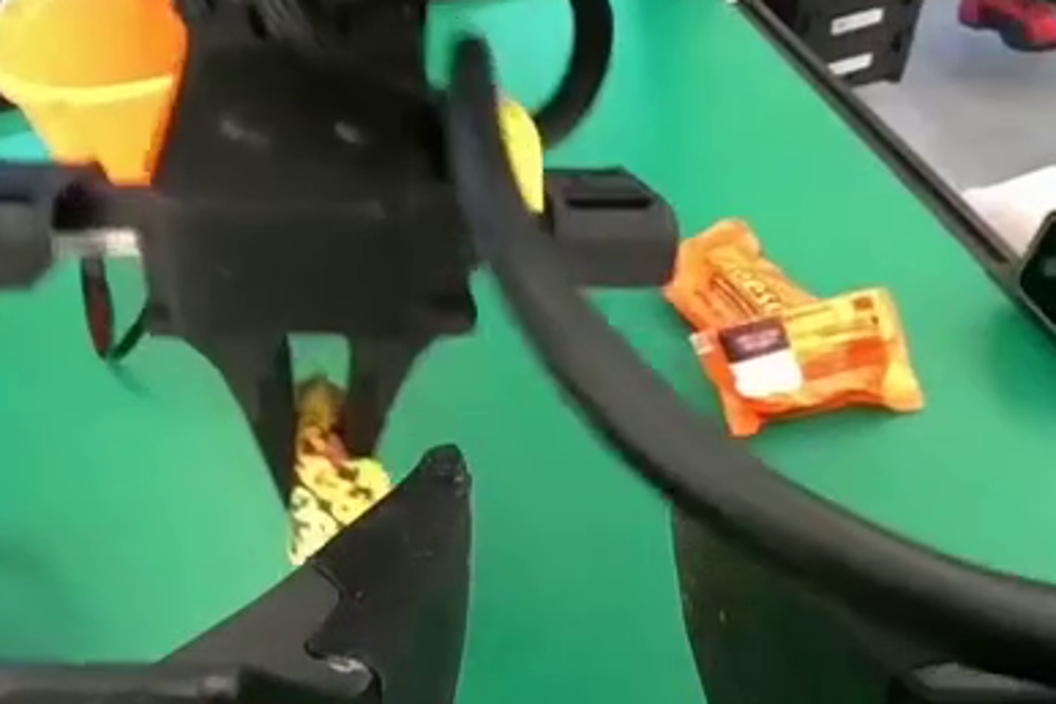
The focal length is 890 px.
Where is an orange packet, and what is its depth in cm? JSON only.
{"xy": [803, 361], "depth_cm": 35.8}
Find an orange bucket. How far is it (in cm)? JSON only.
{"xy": [88, 39], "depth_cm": 47.1}
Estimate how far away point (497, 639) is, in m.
0.33
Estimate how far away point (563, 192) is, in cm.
21.7
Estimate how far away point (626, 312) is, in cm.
42.5
